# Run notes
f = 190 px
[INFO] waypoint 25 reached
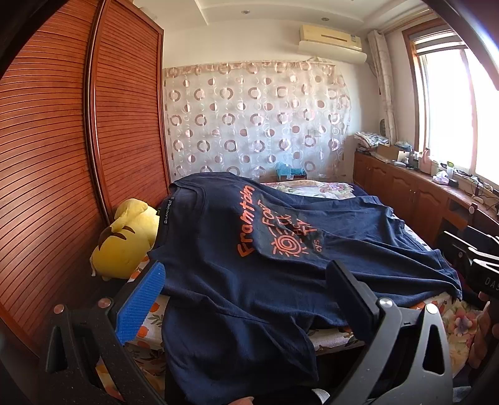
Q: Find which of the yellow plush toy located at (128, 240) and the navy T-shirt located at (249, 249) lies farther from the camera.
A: yellow plush toy
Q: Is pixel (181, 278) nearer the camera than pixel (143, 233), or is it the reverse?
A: pixel (181, 278)
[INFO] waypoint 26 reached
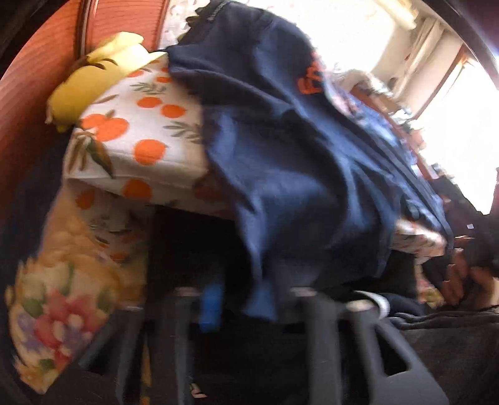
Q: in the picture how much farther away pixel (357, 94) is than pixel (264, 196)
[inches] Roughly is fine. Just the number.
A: 62
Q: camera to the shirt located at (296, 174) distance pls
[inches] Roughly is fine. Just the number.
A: 5
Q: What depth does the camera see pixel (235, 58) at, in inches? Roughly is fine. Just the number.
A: 7
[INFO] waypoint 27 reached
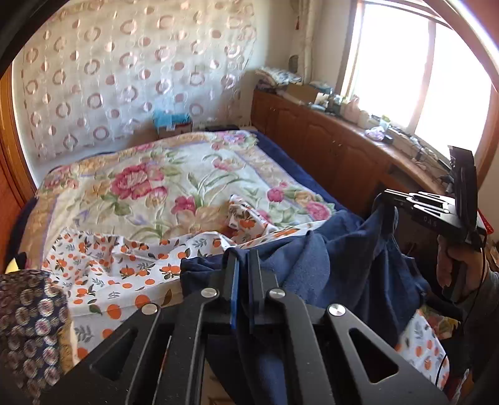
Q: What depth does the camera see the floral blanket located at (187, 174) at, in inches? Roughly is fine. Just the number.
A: 32
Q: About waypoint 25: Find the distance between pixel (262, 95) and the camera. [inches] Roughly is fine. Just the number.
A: 74
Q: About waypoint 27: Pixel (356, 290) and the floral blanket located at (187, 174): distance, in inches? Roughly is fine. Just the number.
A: 31
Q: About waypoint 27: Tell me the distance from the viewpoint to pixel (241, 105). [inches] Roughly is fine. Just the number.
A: 70
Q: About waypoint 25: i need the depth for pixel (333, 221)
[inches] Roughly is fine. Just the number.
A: 18
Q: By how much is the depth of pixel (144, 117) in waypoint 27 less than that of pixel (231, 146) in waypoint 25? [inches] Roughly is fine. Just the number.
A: 29
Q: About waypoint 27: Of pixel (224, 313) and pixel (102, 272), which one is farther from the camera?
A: pixel (102, 272)
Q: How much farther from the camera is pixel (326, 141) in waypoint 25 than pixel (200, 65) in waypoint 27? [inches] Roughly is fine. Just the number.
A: 28
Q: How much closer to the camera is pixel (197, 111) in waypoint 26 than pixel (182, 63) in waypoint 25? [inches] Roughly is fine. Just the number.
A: 62
